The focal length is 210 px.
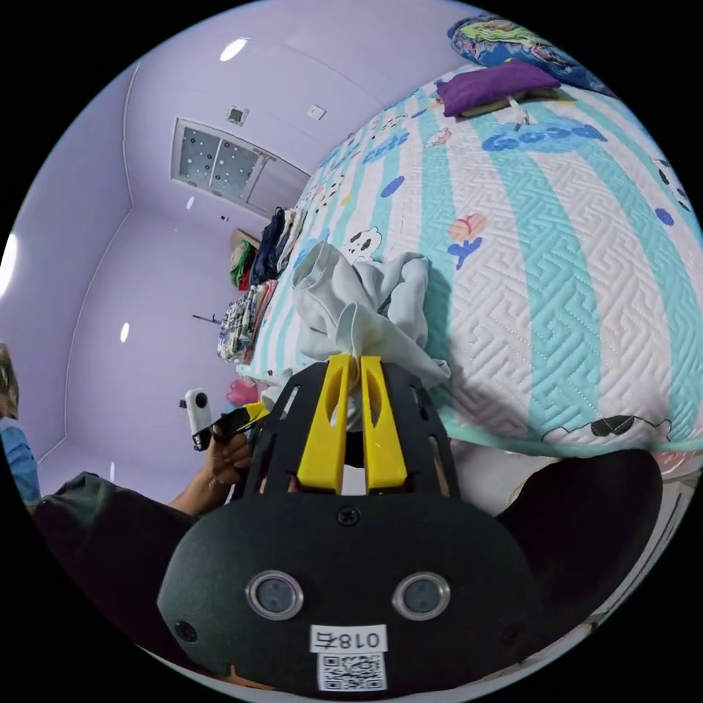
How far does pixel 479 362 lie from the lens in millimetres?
167

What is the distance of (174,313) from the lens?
2096 millimetres

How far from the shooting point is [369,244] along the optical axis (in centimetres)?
36.0

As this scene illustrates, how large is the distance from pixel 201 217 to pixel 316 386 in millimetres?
3373

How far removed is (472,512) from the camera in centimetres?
4.3

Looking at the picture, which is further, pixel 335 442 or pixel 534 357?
pixel 534 357

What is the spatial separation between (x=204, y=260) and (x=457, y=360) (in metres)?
3.42

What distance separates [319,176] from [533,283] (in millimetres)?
1607

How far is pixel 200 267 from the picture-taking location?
2285mm

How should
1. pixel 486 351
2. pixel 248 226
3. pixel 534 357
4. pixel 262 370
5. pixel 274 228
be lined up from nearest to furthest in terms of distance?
pixel 534 357
pixel 486 351
pixel 262 370
pixel 274 228
pixel 248 226

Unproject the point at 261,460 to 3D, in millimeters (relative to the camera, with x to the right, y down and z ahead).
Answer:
(-33, 36, 64)

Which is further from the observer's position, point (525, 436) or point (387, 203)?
point (387, 203)

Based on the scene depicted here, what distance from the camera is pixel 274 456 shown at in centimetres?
6.4

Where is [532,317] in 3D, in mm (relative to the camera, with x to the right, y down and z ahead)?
(145, -34, 129)

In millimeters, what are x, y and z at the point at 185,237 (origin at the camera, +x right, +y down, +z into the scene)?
(-2443, -1756, 2075)

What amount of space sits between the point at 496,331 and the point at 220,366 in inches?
121.64

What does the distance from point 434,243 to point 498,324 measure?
0.15 m

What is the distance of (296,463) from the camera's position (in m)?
0.06

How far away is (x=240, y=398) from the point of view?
7.915 ft

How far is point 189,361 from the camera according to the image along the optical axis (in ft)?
7.31

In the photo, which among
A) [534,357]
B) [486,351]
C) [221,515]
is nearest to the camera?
[221,515]

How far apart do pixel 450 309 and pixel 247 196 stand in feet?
8.50

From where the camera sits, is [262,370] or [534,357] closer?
[534,357]
